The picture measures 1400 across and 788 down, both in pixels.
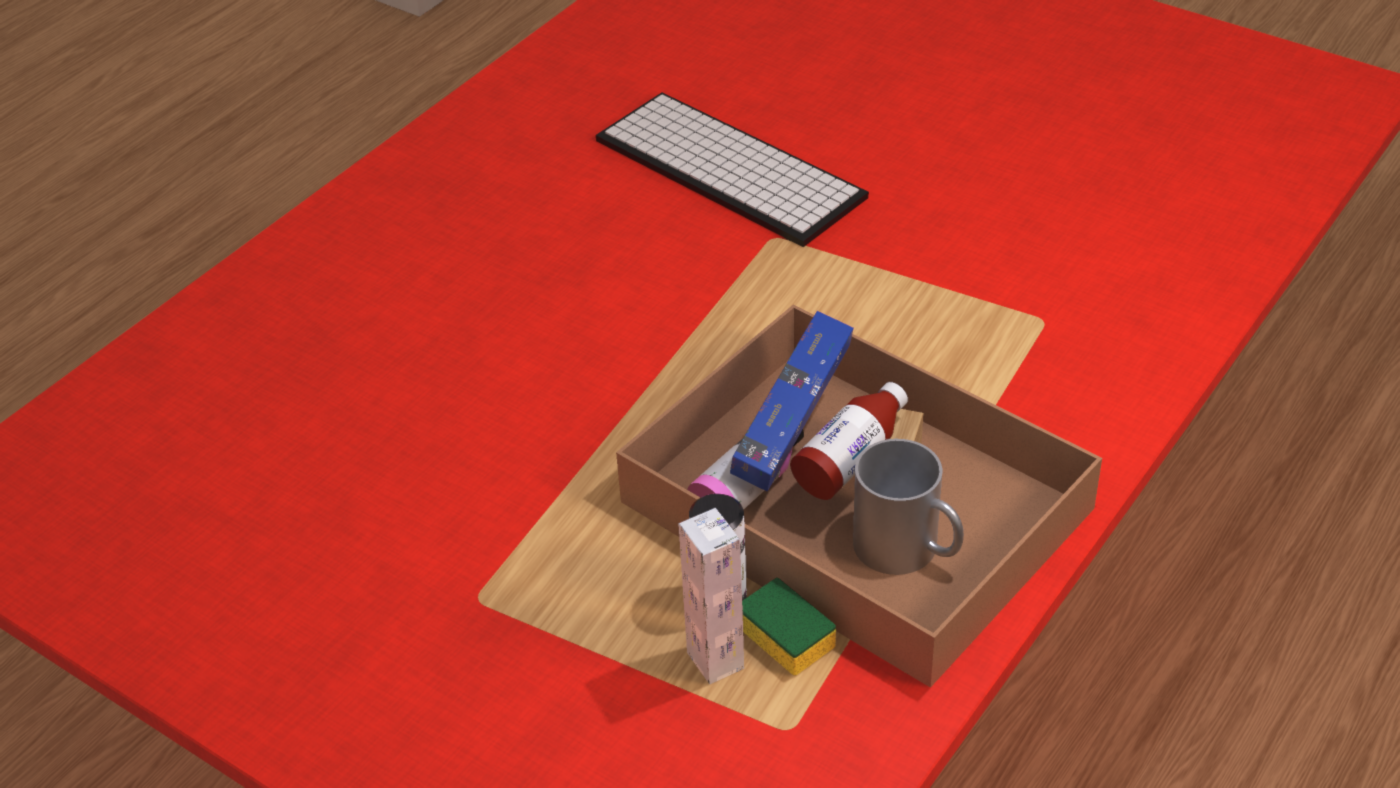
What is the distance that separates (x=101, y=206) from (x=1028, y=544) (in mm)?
2386

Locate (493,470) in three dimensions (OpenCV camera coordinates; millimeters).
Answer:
(-225, 84, 2006)

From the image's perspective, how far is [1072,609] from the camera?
276.4 cm

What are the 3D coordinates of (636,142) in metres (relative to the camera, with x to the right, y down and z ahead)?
(-0.084, -0.331, 2.417)

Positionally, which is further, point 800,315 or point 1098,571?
point 1098,571

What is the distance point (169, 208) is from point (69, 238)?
0.20 meters

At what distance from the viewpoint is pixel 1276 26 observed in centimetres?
391.4

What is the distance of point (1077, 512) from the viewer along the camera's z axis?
189.2 centimetres

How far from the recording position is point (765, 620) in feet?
5.88

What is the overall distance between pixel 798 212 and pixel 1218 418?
1091 millimetres

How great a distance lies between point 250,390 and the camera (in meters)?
2.12

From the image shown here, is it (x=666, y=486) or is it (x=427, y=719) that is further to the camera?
(x=666, y=486)

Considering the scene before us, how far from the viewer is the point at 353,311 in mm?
2212

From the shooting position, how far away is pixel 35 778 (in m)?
2.61

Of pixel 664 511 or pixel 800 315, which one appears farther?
pixel 800 315

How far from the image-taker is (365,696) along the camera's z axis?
178.5 cm

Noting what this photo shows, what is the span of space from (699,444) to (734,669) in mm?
318
